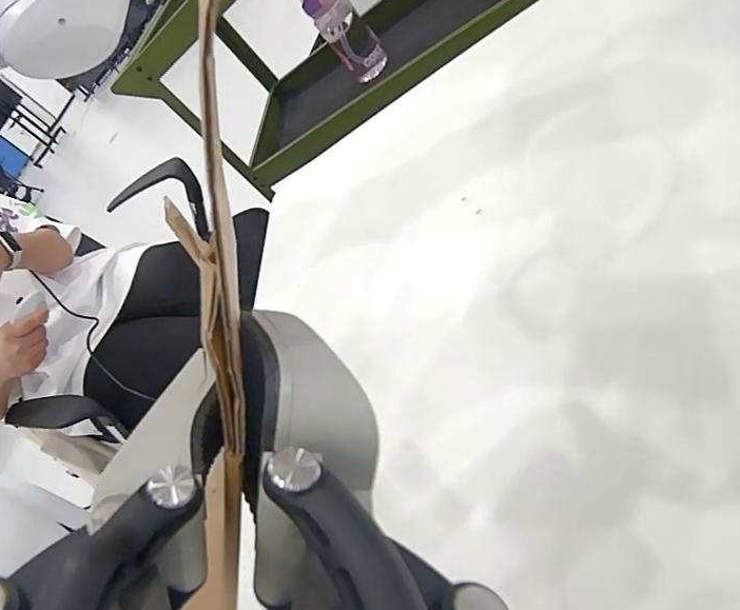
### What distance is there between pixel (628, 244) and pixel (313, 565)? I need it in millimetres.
Looks like 300 mm.

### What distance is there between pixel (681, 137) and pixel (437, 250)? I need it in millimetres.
Looks like 161 mm.

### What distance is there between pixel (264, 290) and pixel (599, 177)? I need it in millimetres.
Looks like 317 mm.

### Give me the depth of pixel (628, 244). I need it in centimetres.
Depth: 32 cm.

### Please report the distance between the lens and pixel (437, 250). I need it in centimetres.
Close to 41 cm.

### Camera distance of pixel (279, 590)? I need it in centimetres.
Roughly 8 cm from the viewpoint.

